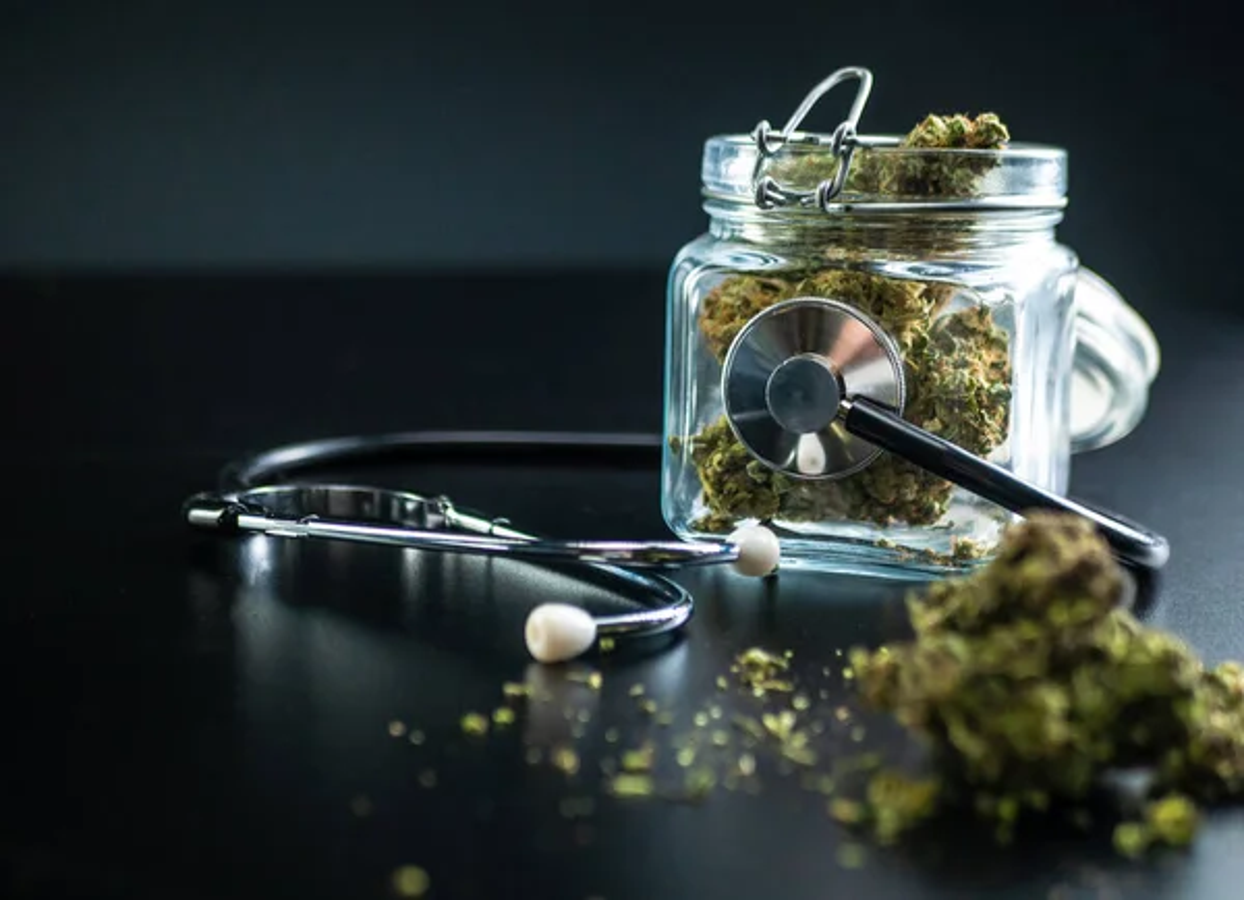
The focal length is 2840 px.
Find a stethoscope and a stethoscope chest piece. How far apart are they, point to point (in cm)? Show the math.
Stethoscope: pixel (772, 407), depth ≈ 72.1 cm
Stethoscope chest piece: pixel (809, 386), depth ≈ 71.7 cm
Offset across the image ≈ 1.1 cm
Depth offset = 72.1 - 71.7 = 0.4 cm
Distance = √(offset across the image² + depth offset²) = √(1.1² + 0.4²) = 1.2 cm
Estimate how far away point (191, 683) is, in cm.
64.2
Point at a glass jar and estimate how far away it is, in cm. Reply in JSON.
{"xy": [923, 305], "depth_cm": 71.2}
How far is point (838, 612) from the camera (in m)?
0.700
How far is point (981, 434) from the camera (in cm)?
71.8
